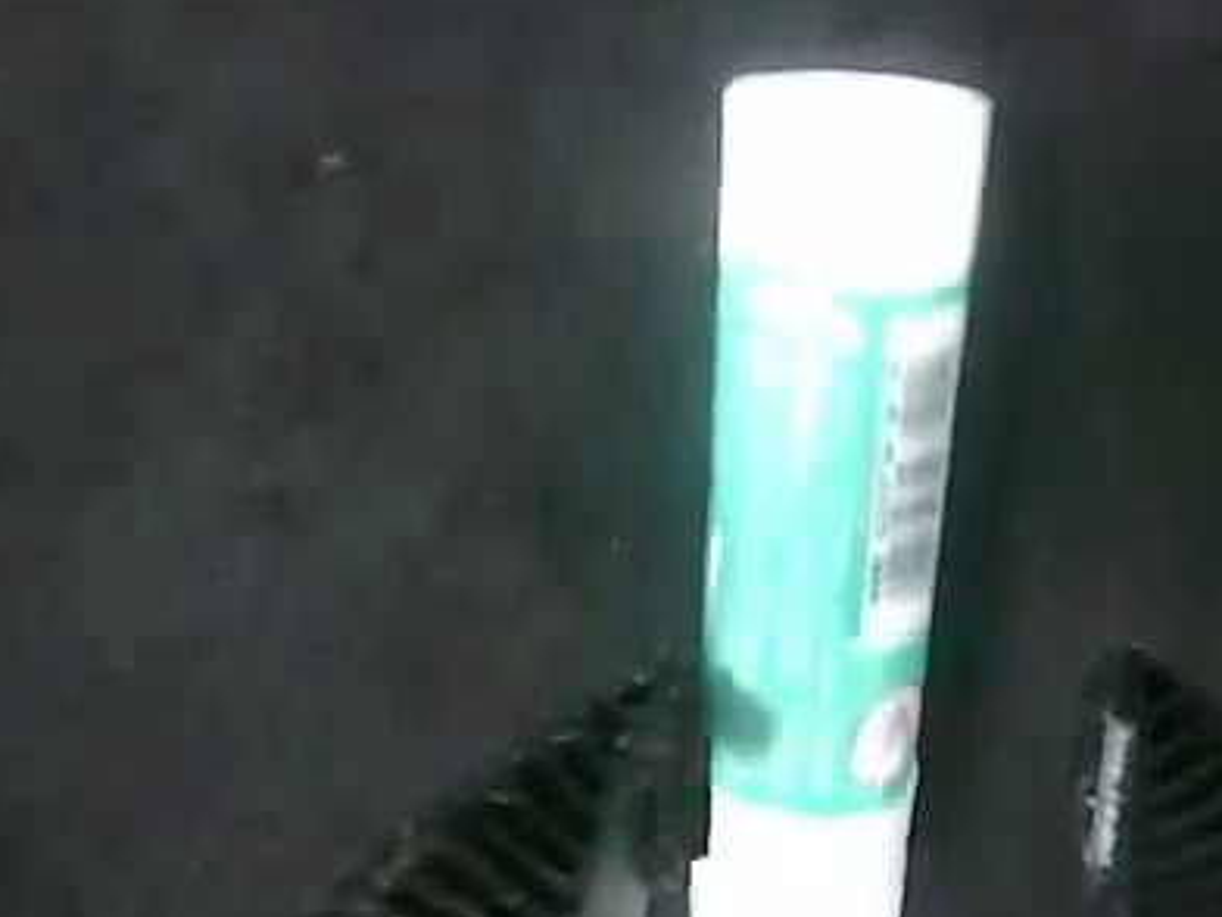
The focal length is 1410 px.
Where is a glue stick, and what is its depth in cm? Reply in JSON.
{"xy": [849, 169], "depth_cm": 10.7}
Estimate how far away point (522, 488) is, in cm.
13.6
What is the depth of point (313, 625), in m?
0.142
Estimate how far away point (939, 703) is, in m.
0.144
